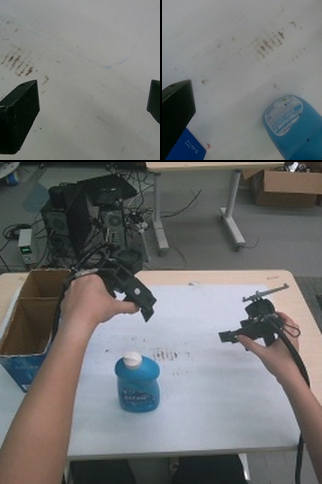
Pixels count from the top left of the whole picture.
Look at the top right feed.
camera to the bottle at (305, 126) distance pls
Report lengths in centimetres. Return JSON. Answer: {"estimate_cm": 17.1}
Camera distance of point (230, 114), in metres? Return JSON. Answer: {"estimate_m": 0.298}
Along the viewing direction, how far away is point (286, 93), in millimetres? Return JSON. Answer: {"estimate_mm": 298}
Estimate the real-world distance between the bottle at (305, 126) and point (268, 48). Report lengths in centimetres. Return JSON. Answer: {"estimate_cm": 16.9}
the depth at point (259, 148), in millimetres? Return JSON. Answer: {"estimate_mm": 309}
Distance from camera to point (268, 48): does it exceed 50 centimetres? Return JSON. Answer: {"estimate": false}
